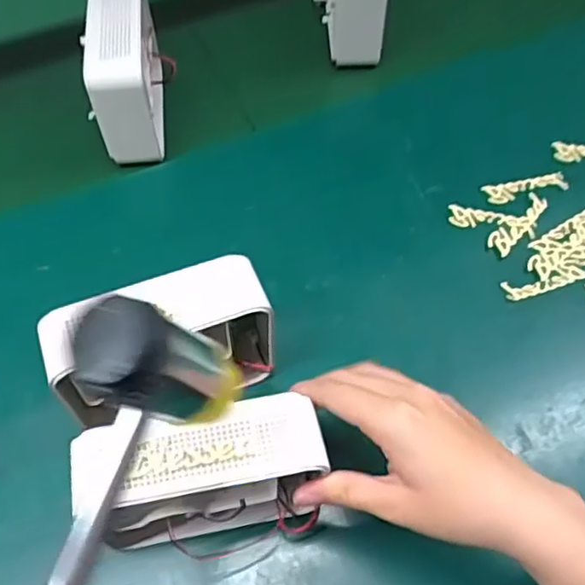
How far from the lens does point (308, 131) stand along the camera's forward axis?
1.840 feet

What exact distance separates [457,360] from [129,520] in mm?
236

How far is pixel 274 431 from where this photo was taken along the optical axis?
1.028 ft

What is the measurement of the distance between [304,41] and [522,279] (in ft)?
1.04

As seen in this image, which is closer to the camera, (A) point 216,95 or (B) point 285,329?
(B) point 285,329

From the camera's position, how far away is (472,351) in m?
0.44

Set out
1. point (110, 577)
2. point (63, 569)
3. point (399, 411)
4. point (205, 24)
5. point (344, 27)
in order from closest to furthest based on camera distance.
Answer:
point (63, 569) → point (399, 411) → point (110, 577) → point (344, 27) → point (205, 24)

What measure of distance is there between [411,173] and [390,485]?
0.29 meters

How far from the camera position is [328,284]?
466 millimetres

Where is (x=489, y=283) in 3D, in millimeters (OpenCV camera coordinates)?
(142, -6, 471)

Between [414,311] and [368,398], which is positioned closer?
[368,398]

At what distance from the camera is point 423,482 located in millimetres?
303

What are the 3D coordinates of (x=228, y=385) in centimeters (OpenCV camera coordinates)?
(-2.5, 3.7, 25.4)

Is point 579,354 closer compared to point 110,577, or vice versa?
point 110,577

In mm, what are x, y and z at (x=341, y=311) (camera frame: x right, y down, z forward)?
(35, 14, 457)

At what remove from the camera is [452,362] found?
0.44 meters

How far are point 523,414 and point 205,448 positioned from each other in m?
0.22

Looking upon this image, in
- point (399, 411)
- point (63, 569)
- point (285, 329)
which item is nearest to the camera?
point (63, 569)

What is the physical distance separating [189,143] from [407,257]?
0.700 feet

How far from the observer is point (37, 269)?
0.47m

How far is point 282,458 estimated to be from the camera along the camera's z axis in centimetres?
30.9

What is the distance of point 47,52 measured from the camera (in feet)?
1.96

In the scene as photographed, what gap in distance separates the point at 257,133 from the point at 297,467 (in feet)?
1.10
